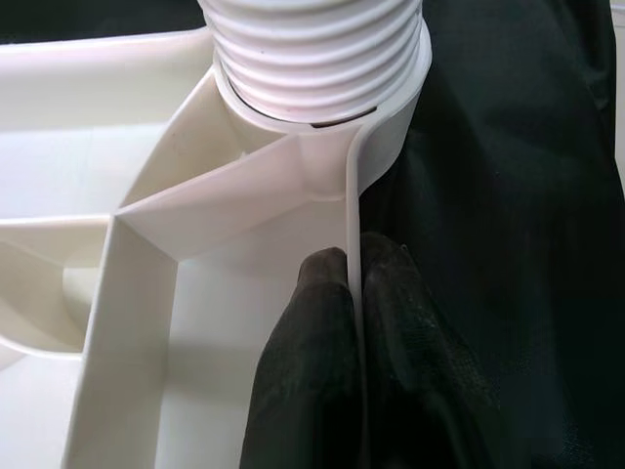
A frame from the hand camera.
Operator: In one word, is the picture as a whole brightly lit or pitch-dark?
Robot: Bright
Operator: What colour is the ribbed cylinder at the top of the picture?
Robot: The ribbed cylinder is white.
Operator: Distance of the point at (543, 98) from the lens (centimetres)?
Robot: 16.9
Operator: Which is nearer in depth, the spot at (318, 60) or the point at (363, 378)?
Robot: point at (363, 378)
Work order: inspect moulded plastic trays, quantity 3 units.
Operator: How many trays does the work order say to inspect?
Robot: 3 units
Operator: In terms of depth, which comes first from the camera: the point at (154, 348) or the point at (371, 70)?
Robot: point at (371, 70)
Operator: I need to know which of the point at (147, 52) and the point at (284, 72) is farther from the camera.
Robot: point at (147, 52)
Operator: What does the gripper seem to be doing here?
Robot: It seems to be gripping the thin wall of a moulded plastic part.
